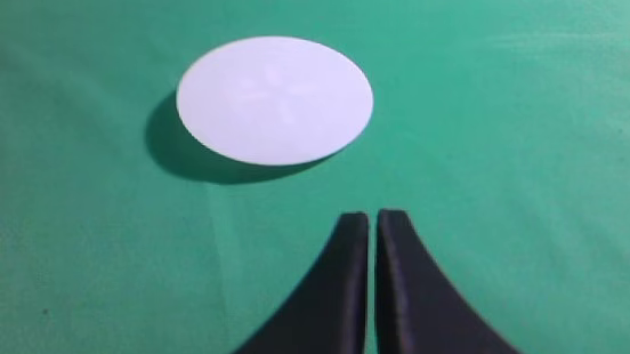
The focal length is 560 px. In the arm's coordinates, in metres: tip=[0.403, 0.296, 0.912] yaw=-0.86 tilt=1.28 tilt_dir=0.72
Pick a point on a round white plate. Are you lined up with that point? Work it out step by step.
Round white plate: at (267, 99)
Where the gripper would land if it went straight down: below the image
Offset right in the image: about -0.066 m
Offset up in the image: about 0.194 m
Image right, in the arm's axes = (cos(yaw), sin(yaw)) = (cos(-0.86), sin(-0.86)) = (0.652, -0.758)
Image up, in the arm's axes = (-sin(yaw), cos(yaw)) = (0.758, 0.652)
Move = offset right * image right + offset up * image up = -0.066 * (0.652, -0.758) + 0.194 * (0.758, 0.652) = (0.104, 0.177) m
Goal = tip + move = (0.403, 0.296) + (0.104, 0.177) = (0.507, 0.473) m
Length of the move = sqrt(0.104^2 + 0.177^2) = 0.205 m
Lined up (within 0.02 m)? 0.205 >= 0.02, so no
